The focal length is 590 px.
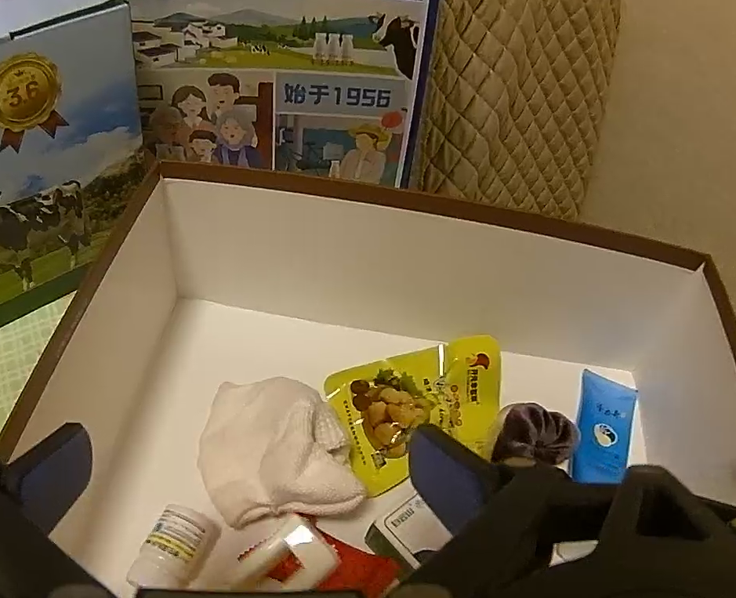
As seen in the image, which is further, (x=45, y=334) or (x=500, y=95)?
(x=500, y=95)

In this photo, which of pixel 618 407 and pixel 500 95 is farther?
pixel 500 95

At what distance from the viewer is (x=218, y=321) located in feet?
1.269

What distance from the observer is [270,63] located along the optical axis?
1.234ft

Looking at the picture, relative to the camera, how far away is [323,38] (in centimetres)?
36.6

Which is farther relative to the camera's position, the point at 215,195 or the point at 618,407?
the point at 618,407

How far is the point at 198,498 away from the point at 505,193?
1.893 ft

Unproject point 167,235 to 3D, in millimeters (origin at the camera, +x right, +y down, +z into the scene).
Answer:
(-124, -40, 347)

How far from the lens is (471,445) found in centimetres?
33.2

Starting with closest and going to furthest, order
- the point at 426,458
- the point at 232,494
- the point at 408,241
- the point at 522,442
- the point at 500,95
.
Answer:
the point at 426,458 < the point at 232,494 < the point at 522,442 < the point at 408,241 < the point at 500,95

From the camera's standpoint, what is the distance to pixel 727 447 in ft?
0.884

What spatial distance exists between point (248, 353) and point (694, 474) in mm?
294

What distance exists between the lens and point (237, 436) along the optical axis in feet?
0.981

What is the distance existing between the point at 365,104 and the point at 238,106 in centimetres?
9.2

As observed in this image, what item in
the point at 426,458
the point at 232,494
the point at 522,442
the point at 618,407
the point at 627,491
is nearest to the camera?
the point at 627,491

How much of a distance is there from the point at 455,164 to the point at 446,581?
58.9cm

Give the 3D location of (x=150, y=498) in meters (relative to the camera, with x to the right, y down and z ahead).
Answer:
(-0.118, 0.113, 0.297)

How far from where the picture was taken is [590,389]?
15.18 inches

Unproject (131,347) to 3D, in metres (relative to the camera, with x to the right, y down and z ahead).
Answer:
(-0.134, 0.028, 0.314)

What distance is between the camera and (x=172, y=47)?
358mm

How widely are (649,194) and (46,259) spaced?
800 millimetres

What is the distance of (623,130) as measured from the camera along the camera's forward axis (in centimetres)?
79.8
